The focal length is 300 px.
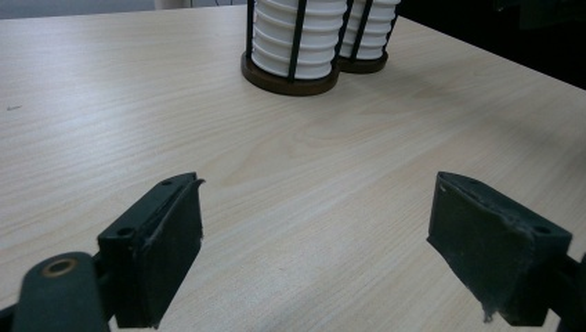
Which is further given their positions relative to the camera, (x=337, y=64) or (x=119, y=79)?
(x=337, y=64)

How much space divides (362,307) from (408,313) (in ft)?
0.075

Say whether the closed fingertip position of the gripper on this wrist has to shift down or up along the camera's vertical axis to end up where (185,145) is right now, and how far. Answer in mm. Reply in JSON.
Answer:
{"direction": "up", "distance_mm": 22}

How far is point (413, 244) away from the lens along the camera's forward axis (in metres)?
0.178

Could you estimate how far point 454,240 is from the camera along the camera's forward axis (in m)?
0.088

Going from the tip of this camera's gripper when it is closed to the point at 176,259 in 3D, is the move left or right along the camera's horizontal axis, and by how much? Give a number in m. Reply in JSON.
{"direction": "left", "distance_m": 0.040}

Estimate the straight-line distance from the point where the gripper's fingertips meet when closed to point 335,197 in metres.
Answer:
0.088

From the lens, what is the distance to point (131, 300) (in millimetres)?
64

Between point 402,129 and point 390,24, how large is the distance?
14.3cm

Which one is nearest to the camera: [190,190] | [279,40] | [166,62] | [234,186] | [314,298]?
[190,190]

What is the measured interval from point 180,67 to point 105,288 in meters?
0.282

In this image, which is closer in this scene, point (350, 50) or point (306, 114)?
point (306, 114)

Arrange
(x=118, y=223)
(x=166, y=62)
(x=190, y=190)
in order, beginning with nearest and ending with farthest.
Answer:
1. (x=118, y=223)
2. (x=190, y=190)
3. (x=166, y=62)

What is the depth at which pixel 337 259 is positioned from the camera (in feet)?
0.535

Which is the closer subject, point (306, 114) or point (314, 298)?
point (314, 298)

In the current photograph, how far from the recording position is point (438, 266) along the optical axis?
0.168 meters

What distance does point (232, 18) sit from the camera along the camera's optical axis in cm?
43.4

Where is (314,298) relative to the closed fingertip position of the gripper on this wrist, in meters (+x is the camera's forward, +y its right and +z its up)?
(0.032, 0.001, -0.056)

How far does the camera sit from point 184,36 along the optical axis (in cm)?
36.2

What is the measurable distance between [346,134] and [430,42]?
340 mm

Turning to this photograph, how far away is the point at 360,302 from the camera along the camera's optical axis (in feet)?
0.481

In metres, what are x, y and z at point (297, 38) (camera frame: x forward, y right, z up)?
(0.256, 0.004, 0.110)

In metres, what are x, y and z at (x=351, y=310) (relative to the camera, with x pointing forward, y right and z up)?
(0.143, 0.028, -0.069)

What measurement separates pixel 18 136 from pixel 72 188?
7.0 centimetres

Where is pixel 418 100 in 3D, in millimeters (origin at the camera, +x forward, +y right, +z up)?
(322, 134, 71)

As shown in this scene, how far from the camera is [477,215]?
0.256 feet
